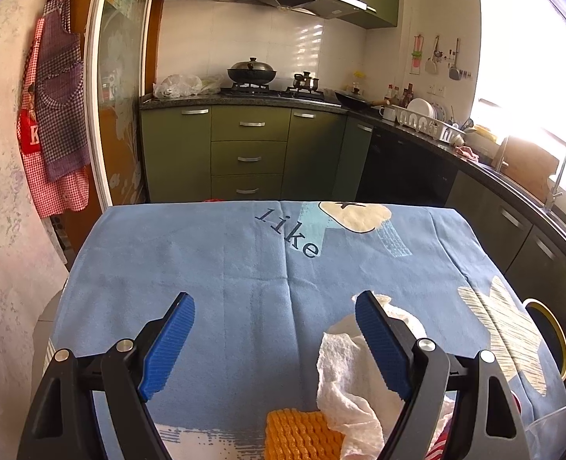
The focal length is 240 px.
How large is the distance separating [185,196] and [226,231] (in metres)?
1.267

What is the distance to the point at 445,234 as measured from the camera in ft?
1.148

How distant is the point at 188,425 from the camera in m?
0.114

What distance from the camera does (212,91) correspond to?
1.406m

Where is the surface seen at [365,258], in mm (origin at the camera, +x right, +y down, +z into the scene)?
(101, 34, 282)

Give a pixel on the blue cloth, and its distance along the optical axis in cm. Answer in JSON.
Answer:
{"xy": [235, 282], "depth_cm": 22.5}

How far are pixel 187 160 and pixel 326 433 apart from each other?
1.413 m

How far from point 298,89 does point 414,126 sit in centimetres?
82.0

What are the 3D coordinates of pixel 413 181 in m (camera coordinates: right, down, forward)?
(0.631, -0.236, 1.026)

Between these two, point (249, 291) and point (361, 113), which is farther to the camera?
point (361, 113)

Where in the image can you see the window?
(525, 66)

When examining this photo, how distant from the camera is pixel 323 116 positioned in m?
1.392

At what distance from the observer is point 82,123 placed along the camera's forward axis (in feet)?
1.728

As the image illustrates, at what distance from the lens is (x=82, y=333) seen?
14.4 centimetres

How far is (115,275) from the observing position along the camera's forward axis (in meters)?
0.199

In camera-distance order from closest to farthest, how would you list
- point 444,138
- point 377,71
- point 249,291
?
point 249,291
point 444,138
point 377,71

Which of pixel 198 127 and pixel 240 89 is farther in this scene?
pixel 240 89

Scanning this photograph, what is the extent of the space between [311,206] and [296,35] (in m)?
1.865

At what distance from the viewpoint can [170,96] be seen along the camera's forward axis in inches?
46.14
